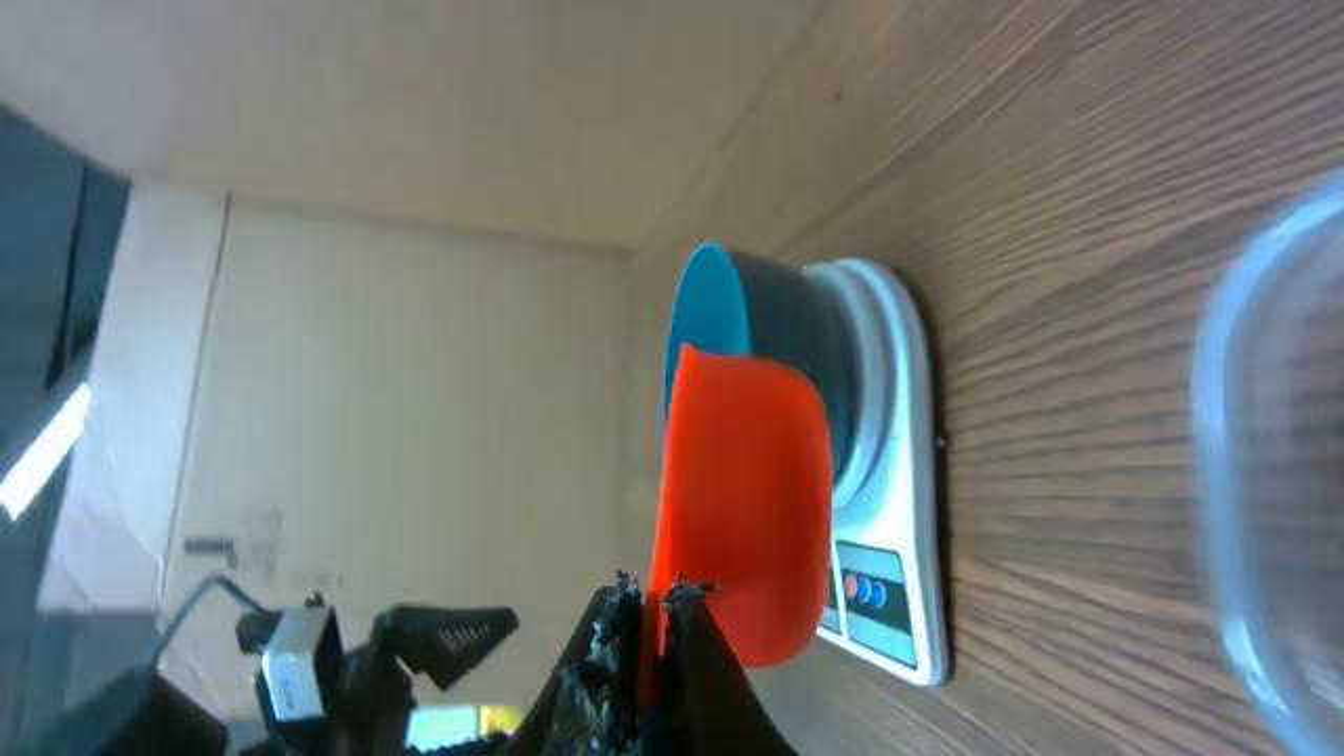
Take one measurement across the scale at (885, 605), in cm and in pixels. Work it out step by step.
Actual span: about 21.3 cm
Edges: (861, 260), (884, 669)
Span in pixels = sqrt((884 - 861)^2 + (669 - 260)^2) = 410 px
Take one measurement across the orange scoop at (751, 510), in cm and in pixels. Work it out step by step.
Actual span: about 3.1 cm
Edges: (663, 500), (830, 519)
Span in pixels = sqrt((830 - 663)^2 + (519 - 500)^2) = 168 px
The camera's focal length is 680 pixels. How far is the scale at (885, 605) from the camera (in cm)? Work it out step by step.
Depth = focal length * actual span / span in pixels = 680 * 21.3 / 410 = 35.3 cm
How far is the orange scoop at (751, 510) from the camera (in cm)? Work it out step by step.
Depth = focal length * actual span / span in pixels = 680 * 3.1 / 168 = 12.5 cm
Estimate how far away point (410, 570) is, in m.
1.091
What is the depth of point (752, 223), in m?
0.611
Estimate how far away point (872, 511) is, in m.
0.346
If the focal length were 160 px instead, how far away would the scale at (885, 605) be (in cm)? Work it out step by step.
Depth = focal length * actual span / span in pixels = 160 * 21.3 / 410 = 8.3 cm
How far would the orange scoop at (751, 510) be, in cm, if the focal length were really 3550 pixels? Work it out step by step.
Depth = focal length * actual span / span in pixels = 3550 * 3.1 / 168 = 65.5 cm
